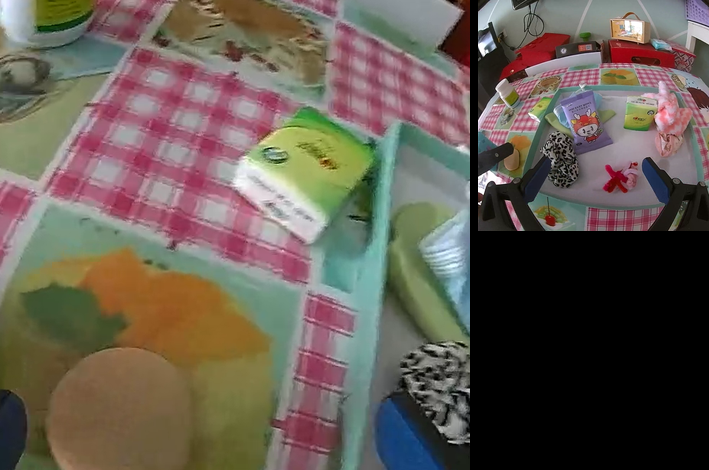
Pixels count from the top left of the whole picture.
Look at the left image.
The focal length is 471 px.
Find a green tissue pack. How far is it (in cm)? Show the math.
Location: (303, 171)
Edge pixels: (263, 137), (345, 203)
Size in pixels = √((345 − 263)² + (203 − 137)²) = 105 px
Actual size ≈ 4.7 cm
Distance from the camera = focal length × actual size / size in pixels = 471 × 4.7 / 105 = 21.1 cm
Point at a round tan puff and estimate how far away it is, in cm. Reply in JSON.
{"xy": [119, 419], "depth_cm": 14.6}
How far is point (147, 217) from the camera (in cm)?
19.9
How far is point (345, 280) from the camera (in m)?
0.208
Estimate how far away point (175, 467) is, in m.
0.149
